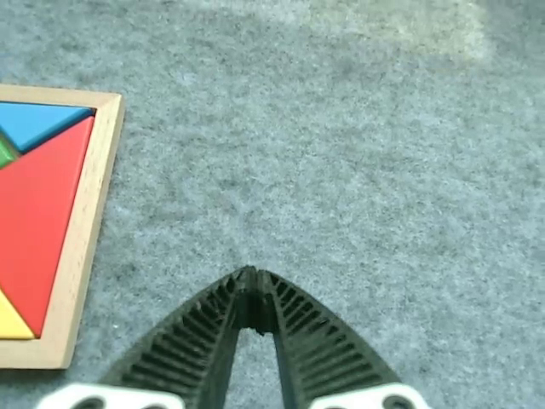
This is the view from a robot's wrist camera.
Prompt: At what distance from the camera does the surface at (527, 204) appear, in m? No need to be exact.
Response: I'd say 0.20 m.

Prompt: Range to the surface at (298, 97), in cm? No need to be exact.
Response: Its depth is about 21 cm.

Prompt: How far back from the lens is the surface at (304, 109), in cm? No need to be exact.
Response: Roughly 21 cm.

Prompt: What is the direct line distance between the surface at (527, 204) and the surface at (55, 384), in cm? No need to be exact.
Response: Somewhere around 23 cm.

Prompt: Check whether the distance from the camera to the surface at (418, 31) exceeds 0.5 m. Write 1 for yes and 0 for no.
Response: 0

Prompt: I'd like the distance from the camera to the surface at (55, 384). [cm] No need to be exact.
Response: That's 14 cm.

